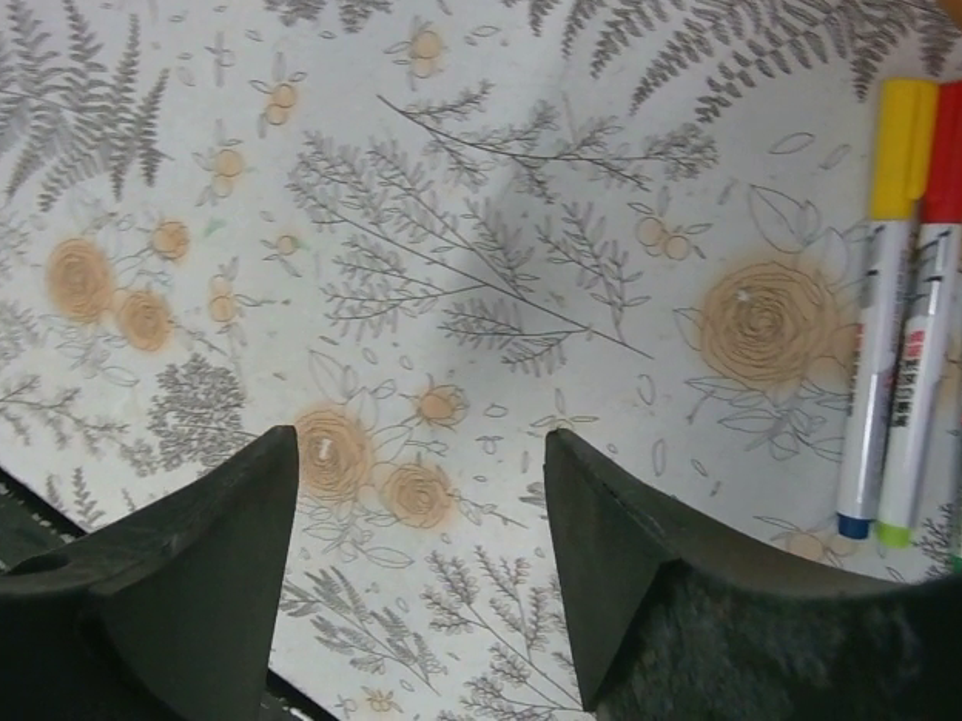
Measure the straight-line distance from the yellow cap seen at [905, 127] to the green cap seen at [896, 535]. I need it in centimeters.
12.3 centimeters

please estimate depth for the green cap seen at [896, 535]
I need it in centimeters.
20.6 centimeters

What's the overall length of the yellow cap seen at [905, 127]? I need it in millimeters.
39 millimeters

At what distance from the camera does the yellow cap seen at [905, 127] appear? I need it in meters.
0.192 meters

